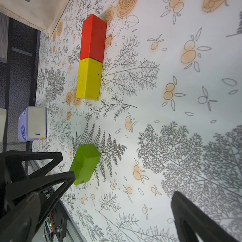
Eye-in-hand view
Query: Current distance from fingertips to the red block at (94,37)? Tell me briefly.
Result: 20.8 cm, roughly.
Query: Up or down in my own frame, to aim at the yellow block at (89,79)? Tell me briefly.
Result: That's a move up.
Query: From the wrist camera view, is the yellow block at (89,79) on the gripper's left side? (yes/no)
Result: yes
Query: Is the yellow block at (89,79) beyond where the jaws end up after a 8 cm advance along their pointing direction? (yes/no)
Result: yes
